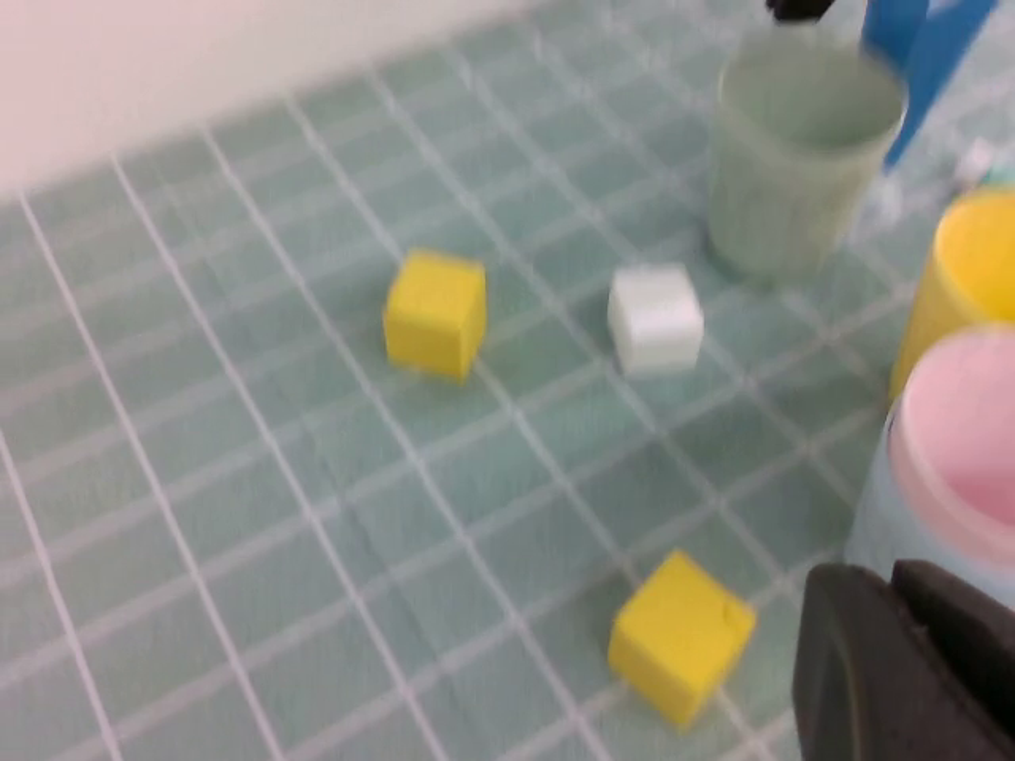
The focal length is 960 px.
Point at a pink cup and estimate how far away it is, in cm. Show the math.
Pixel: (953, 432)
Edges: (951, 336), (951, 546)
Span in pixels = 546 − 336 = 210 px
True span ≈ 6.8 cm
Depth = focal length × true span / span in pixels = 960 × 6.8 / 210 = 31.1 cm
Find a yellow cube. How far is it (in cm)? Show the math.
Pixel: (682, 633)
Edges: (637, 688), (721, 587)
Span in pixels = √((721 − 637)² + (688 − 587)²) = 131 px
True span ≈ 4.7 cm
Depth = focal length × true span / span in pixels = 960 × 4.7 / 131 = 34.4 cm
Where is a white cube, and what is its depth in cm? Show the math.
Pixel: (654, 313)
Edges: (651, 266), (659, 371)
Span in pixels = √((659 − 651)² + (371 − 266)²) = 105 px
True span ≈ 4.7 cm
Depth = focal length × true span / span in pixels = 960 × 4.7 / 105 = 43.0 cm
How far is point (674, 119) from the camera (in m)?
0.56
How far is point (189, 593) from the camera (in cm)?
37.7
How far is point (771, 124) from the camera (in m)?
0.46
